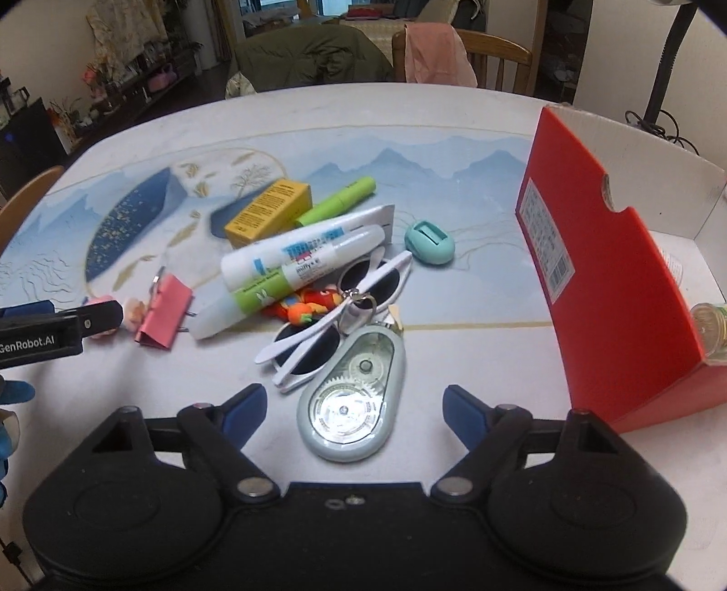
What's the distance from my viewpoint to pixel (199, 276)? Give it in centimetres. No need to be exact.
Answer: about 25 cm
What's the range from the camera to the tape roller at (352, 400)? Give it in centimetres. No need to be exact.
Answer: about 18 cm
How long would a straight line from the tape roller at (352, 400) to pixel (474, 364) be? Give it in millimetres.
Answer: about 79 mm
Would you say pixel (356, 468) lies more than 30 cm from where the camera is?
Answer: no
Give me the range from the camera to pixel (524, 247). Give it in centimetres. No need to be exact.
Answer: about 25 cm
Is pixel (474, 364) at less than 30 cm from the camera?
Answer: yes
